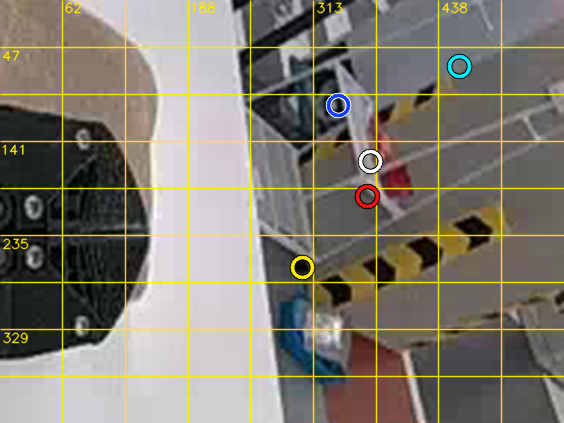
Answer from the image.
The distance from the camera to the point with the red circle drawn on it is 2.4m.
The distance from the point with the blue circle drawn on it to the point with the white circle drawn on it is 0.7m.
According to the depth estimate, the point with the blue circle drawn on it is 2.8m from the camera.
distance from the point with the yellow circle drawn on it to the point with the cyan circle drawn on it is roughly 1.0m
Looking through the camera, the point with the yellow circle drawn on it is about 2.5m away.
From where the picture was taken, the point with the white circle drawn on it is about 2.2m away.
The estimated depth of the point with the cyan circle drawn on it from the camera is 2.5m.
